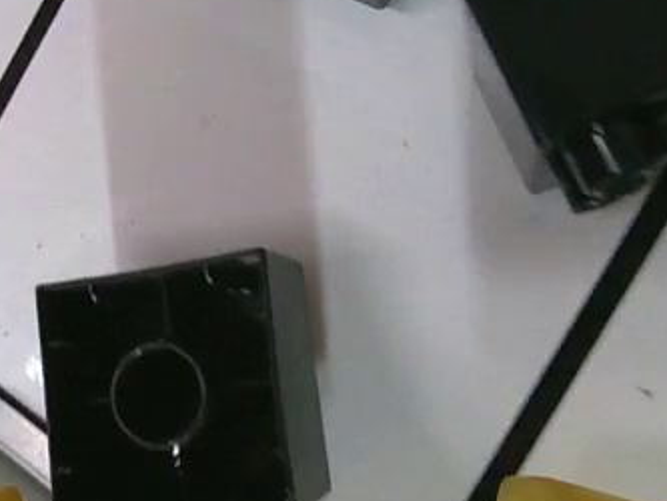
range to the spot at pixel (x=233, y=397) (millimetres):
95
the upside-down black lego near (x=181, y=413) camera range (millimetres):
97
estimated depth of the spot at pixel (x=219, y=51) (millimetres):
123
sensor-to-spot at pixel (x=231, y=79) distance (millimetres):
122
the spot at pixel (x=279, y=159) depth from viewpoint (millimetres):
119
the upside-down black lego near (x=181, y=413)–the spot at pixel (x=39, y=45) distance (millimetres):
72
